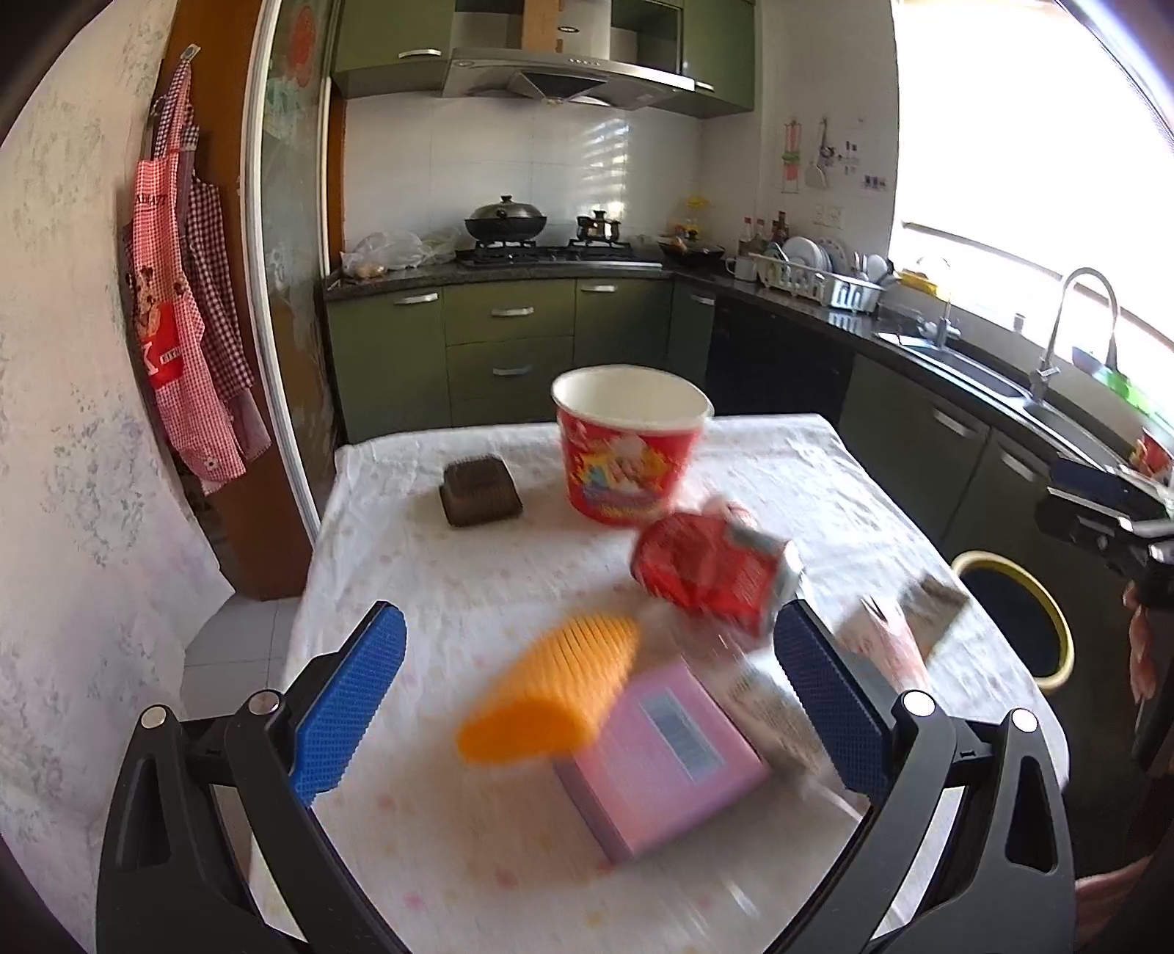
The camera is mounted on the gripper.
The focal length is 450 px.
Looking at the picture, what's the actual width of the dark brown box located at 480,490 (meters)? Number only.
0.067
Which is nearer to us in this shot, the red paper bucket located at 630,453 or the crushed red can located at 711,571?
crushed red can
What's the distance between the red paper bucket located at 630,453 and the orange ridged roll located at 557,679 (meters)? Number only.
0.216
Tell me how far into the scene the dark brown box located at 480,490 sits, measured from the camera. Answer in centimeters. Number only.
39.0
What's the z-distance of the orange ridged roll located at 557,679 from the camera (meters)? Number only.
0.163
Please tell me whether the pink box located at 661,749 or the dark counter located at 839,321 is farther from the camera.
dark counter
